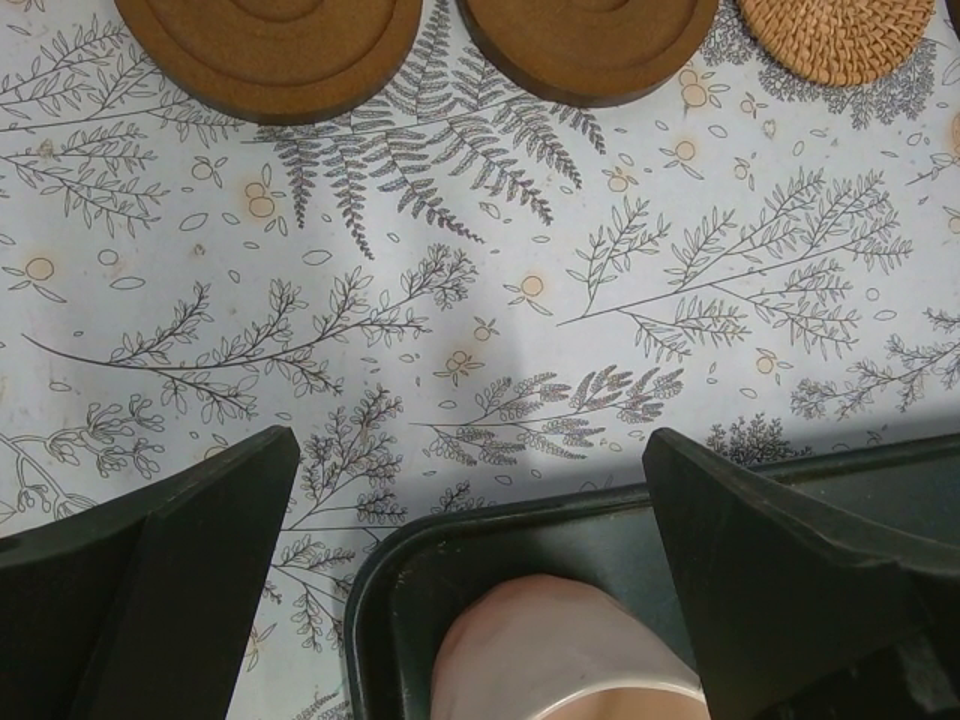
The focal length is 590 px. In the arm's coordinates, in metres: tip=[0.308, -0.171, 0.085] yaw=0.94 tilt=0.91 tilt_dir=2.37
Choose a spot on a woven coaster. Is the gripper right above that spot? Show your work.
Woven coaster: at (839, 30)
Going straight down, the gripper lands at: (436, 420)
Offset right in the image ≈ 0.172 m
Offset up in the image ≈ 0.166 m
Image right, in the arm's axes = (cos(yaw), sin(yaw)) = (cos(0.94), sin(0.94)) = (0.590, 0.808)
Image up, in the arm's axes = (-sin(yaw), cos(yaw)) = (-0.808, 0.590)
Move = offset right * image right + offset up * image up = 0.172 * (0.590, 0.808) + 0.166 * (-0.808, 0.590) = (-0.033, 0.237) m
Goal = tip + move = (0.308, -0.171) + (-0.033, 0.237) = (0.275, 0.066) m
Distance to move = sqrt((-0.033)^2 + 0.237^2) = 0.239 m
Lined up (within 0.02 m)? 0.239 >= 0.02, so no
